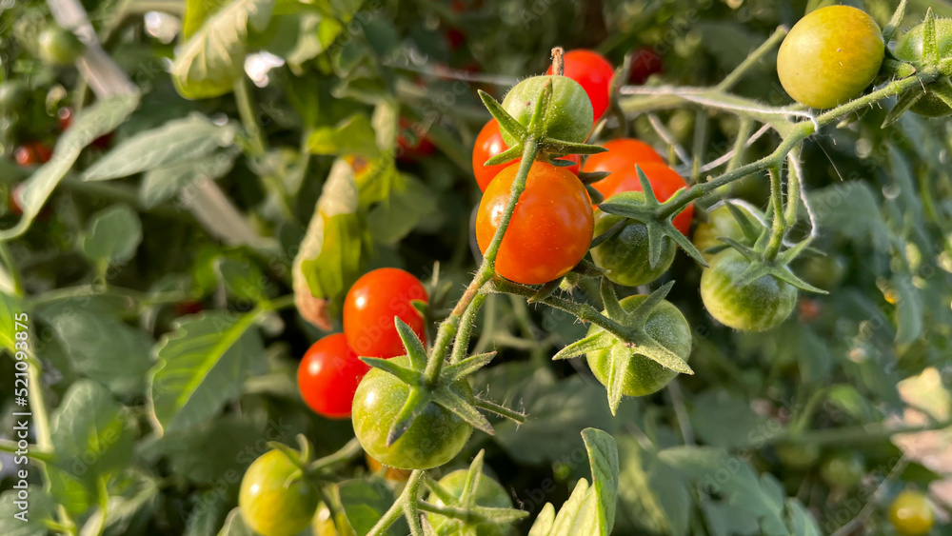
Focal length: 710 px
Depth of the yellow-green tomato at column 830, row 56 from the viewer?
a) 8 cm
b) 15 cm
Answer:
b
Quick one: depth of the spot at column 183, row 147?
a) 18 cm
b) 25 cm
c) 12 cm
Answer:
b
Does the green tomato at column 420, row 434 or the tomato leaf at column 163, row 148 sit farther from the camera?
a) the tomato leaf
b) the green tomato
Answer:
a
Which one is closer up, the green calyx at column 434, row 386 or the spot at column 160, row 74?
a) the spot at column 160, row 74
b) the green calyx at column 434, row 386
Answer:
b
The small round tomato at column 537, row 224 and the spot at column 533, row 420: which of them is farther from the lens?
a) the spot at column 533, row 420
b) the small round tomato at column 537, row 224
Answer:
a
